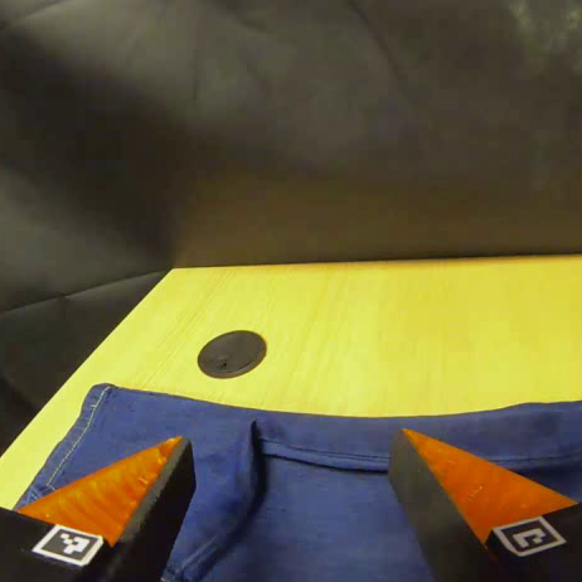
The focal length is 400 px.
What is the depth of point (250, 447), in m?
0.196
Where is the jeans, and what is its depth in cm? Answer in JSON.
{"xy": [489, 447], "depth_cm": 16.8}
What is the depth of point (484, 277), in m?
0.313
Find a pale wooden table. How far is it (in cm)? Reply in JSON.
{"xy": [489, 323], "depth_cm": 26.7}
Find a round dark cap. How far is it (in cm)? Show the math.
Pixel: (233, 355)
Endpoints: (196, 361), (266, 347)
Size in pixels = sqrt((266 - 196)^2 + (361 - 347)^2) = 71 px
Actual size: about 5.6 cm
Depth = focal length * actual size / size in pixels = 400 * 5.6 / 71 = 31.5 cm
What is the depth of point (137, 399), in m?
0.249
